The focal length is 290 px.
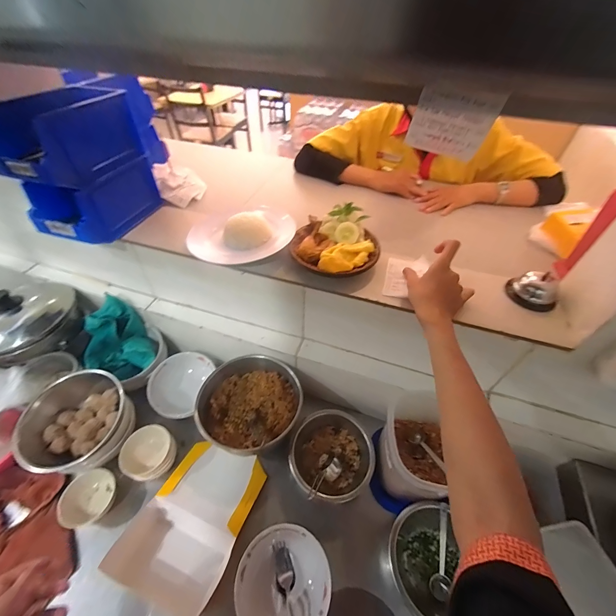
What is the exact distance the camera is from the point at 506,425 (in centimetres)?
68.6

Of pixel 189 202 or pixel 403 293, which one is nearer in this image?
pixel 403 293

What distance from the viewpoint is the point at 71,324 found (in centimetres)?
75.2

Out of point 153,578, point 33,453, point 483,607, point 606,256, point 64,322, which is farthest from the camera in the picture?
point 64,322

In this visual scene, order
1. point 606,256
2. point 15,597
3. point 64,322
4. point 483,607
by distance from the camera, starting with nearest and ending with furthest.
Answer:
1. point 483,607
2. point 15,597
3. point 606,256
4. point 64,322

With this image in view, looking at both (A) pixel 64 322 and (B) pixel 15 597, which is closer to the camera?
(B) pixel 15 597

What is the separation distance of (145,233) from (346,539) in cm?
77.7

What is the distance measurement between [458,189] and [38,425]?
3.729ft

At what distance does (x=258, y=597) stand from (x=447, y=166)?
109.9cm

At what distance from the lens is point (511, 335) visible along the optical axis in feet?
1.567

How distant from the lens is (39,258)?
2.807 ft

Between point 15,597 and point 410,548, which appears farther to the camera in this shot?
point 410,548

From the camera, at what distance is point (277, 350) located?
682 mm

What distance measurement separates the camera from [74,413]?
64.4 cm

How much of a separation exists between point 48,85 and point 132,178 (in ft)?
0.675

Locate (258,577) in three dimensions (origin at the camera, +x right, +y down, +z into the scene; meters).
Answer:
(-0.085, 0.459, 0.497)

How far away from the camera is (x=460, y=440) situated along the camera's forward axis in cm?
33.0

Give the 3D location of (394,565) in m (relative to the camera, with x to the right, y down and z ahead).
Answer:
(0.144, 0.430, 0.486)

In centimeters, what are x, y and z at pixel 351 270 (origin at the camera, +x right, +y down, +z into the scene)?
(7.9, -6.8, 52.9)

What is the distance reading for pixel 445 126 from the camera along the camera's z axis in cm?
31.3

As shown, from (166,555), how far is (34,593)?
0.210m

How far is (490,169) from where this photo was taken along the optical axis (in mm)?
824

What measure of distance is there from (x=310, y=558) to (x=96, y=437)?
1.609 feet
